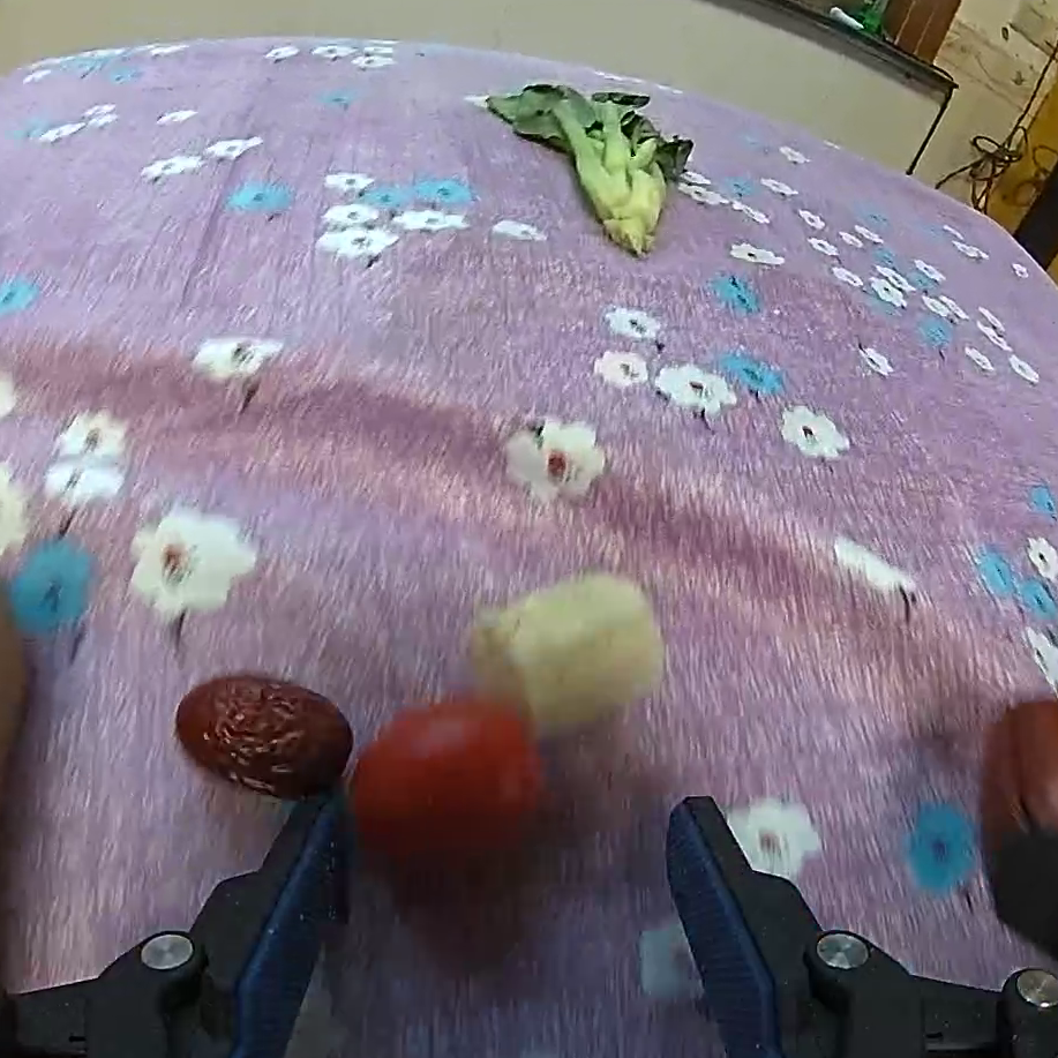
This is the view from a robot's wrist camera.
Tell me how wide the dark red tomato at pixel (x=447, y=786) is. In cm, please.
It measures about 3.2 centimetres.
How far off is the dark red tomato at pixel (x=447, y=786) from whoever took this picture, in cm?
About 11.0 centimetres from the camera.
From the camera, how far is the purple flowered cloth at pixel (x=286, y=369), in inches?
About 6.2 inches.
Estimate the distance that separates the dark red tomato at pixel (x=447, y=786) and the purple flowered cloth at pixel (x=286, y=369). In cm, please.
Straight line: 10.8 centimetres.
